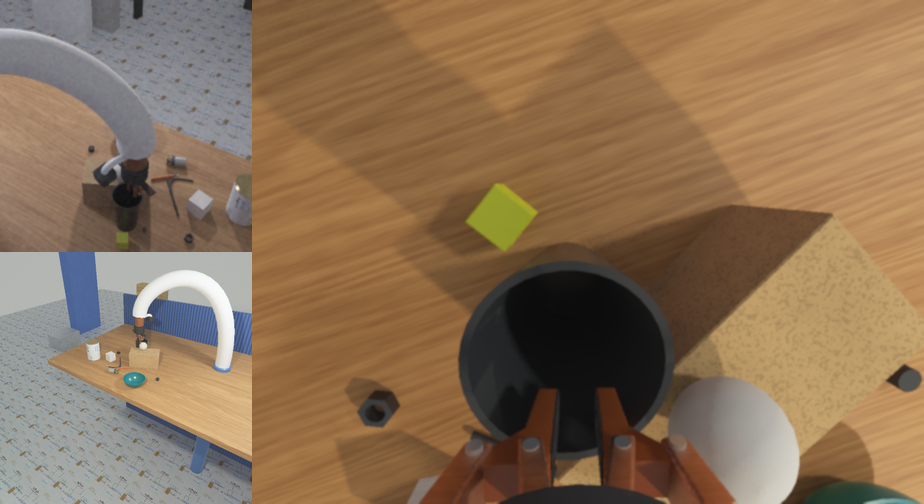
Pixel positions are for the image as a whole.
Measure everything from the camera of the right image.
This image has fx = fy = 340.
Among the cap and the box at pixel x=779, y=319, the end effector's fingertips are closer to the box.
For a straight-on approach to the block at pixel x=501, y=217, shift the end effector 1.6 inches left and 2.5 inches up.
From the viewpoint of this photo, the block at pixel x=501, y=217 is 7.1 inches away.
